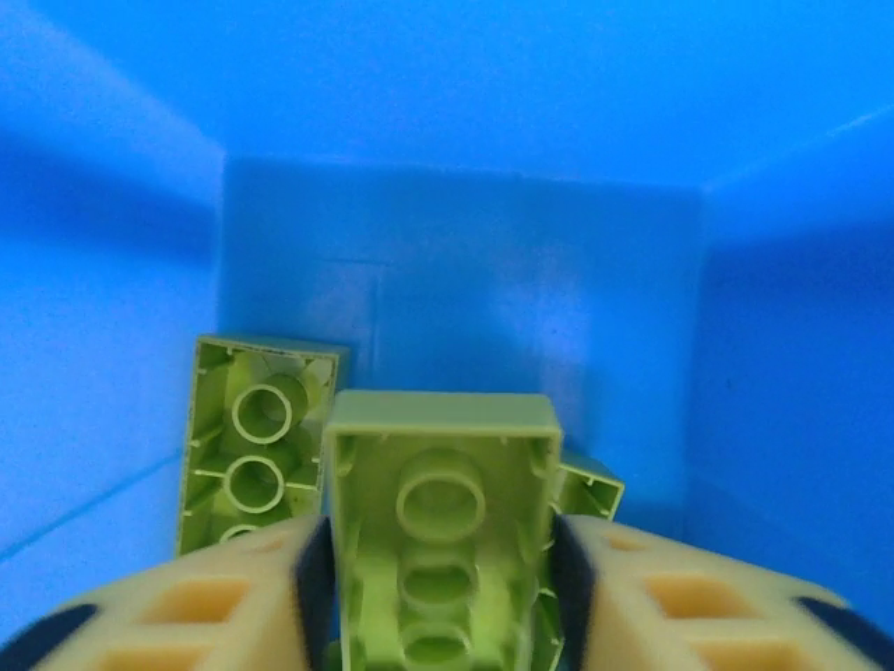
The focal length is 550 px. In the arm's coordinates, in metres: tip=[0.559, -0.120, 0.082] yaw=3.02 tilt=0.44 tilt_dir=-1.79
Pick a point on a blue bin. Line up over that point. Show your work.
Blue bin: at (619, 208)
Spot straight below the gripper: (443, 545)
Offset right in the image ≈ 0.048 m
Offset up in the image ≈ 0.067 m
Image right, in the arm's axes = (cos(yaw), sin(yaw)) = (cos(3.02), sin(3.02)) = (-0.993, 0.121)
Image up, in the arm's axes = (-sin(yaw), cos(yaw)) = (-0.121, -0.993)
Move = offset right * image right + offset up * image up = 0.048 * (-0.993, 0.121) + 0.067 * (-0.121, -0.993) = (-0.056, -0.061) m
Goal = tip + move = (0.559, -0.120) + (-0.056, -0.061) = (0.503, -0.181) m
Distance to move = sqrt((-0.056)^2 + (-0.061)^2) = 0.083 m
Lined up already (within 0.02 m)? 0.083 >= 0.02, so no
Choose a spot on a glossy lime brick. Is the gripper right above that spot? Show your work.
Glossy lime brick: at (442, 475)
Spot straight below the gripper: (443, 545)
Offset right in the image ≈ -0.001 m
Offset up in the image ≈ 0.017 m
Image right, in the arm's axes = (cos(yaw), sin(yaw)) = (cos(3.02), sin(3.02)) = (-0.993, 0.121)
Image up, in the arm's axes = (-sin(yaw), cos(yaw)) = (-0.121, -0.993)
Move = offset right * image right + offset up * image up = -0.001 * (-0.993, 0.121) + 0.017 * (-0.121, -0.993) = (-0.001, -0.017) m
Goal = tip + move = (0.559, -0.120) + (-0.001, -0.017) = (0.558, -0.137) m
Distance to move = sqrt((-0.001)^2 + (-0.017)^2) = 0.017 m
Lined up (within 0.02 m)? 0.017 < 0.02, so yes
